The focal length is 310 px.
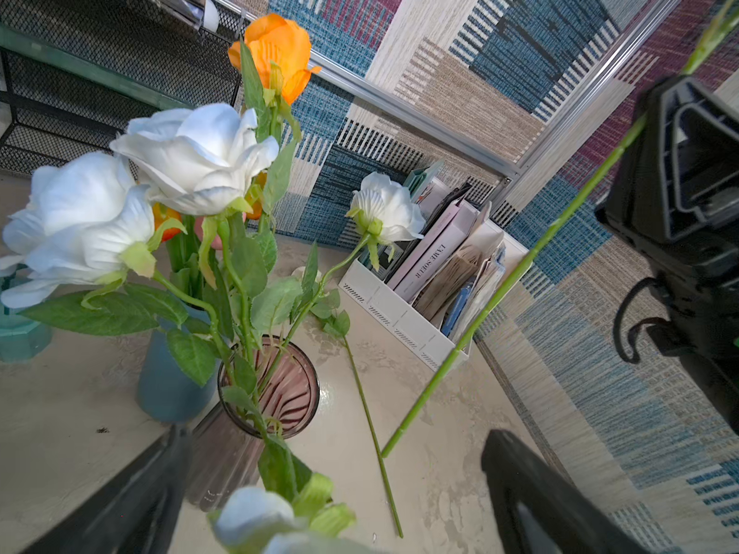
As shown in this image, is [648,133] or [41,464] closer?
[648,133]

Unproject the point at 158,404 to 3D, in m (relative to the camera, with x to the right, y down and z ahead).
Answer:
(-0.262, 0.147, 0.364)

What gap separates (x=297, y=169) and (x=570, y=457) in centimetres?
90.3

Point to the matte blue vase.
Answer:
(167, 384)

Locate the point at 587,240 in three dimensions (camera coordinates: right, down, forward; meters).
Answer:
(0.526, -0.085, 0.808)

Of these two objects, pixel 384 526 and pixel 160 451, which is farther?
pixel 384 526

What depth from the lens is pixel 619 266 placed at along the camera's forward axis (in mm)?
754

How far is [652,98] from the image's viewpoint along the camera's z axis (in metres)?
0.174

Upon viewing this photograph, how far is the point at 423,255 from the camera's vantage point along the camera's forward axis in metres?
0.713

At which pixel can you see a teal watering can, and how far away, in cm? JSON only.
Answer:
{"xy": [8, 326], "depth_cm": 31.2}

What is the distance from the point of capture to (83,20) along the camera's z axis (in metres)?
0.405

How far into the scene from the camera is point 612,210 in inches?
9.10

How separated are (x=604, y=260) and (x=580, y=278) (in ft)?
0.203

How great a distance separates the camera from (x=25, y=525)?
0.901 feet

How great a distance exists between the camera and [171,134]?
133 millimetres

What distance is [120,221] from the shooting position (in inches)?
5.30

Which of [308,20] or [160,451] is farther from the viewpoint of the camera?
[308,20]

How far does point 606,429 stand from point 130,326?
915 mm

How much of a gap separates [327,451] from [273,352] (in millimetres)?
248
